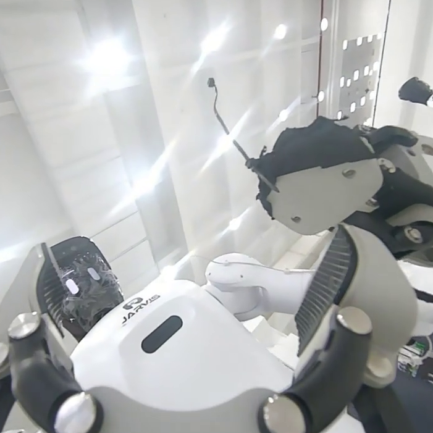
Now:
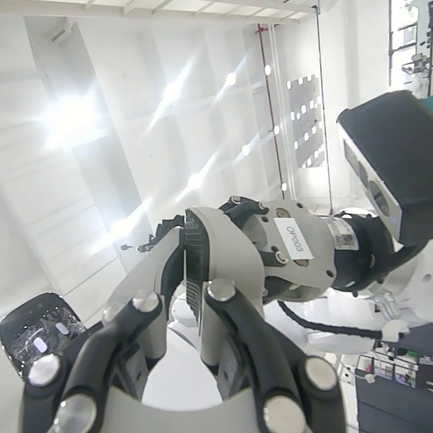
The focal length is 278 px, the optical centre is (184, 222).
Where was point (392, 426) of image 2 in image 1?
hidden
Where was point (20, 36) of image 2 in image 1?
out of view
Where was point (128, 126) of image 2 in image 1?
[162, 76]
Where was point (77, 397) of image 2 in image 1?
on the gripper
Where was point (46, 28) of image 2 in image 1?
out of view
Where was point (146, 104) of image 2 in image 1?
[184, 53]
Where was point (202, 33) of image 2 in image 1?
out of view
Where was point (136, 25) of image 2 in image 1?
out of view
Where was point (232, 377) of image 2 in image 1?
on the gripper
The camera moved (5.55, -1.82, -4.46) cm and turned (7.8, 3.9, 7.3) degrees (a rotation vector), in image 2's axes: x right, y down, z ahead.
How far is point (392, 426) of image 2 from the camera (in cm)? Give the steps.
Same point in image 1: hidden, so can't triangulate
Depth by eye ≈ 405.0 cm
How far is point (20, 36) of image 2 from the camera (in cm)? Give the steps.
Same point in image 1: out of view, so can't triangulate
Depth by eye ≈ 439.0 cm
